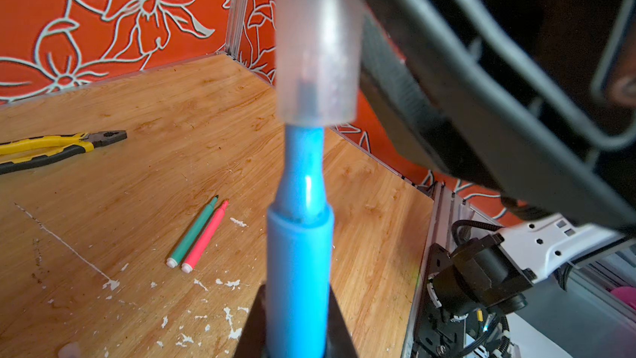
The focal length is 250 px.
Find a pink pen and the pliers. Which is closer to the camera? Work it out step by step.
Pink pen: at (191, 260), depth ≈ 34.3 cm
Pliers: at (75, 144), depth ≈ 40.0 cm
Depths: 34.3 < 40.0
Answer: pink pen
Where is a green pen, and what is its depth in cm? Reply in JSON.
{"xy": [193, 232], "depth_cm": 37.0}
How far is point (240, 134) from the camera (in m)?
0.563
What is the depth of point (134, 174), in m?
0.417
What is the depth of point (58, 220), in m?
0.337
